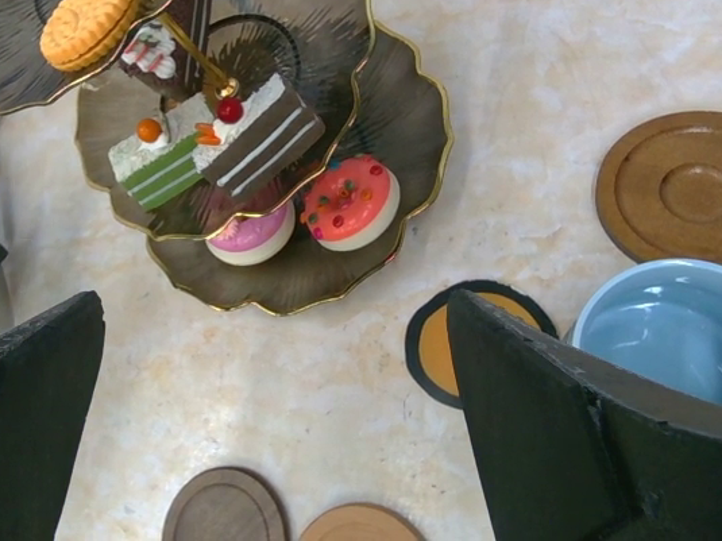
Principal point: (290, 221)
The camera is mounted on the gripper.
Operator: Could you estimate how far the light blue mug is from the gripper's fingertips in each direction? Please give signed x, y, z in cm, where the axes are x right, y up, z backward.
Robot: 22.1, -3.5, -17.1
